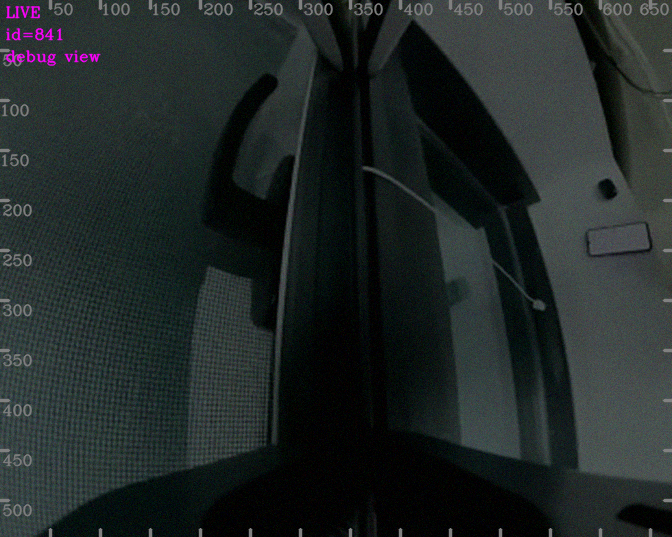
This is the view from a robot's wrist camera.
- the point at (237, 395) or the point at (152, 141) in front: The point at (237, 395).
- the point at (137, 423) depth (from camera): 4.2 inches.
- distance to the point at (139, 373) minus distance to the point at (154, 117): -1.9 inches.
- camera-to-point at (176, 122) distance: 6.8 inches.
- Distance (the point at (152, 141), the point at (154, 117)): 0.9 inches.
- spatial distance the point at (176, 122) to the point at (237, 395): 7.2 inches.
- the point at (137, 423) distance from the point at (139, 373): 0.9 inches.
